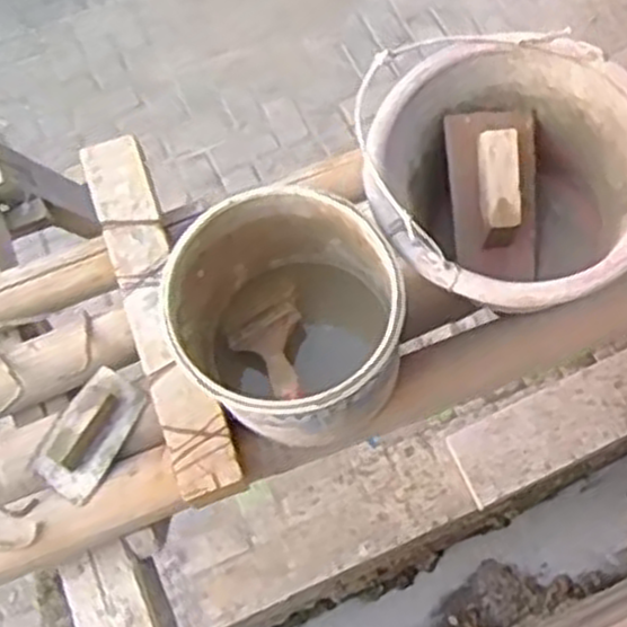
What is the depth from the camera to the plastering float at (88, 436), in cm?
82.1
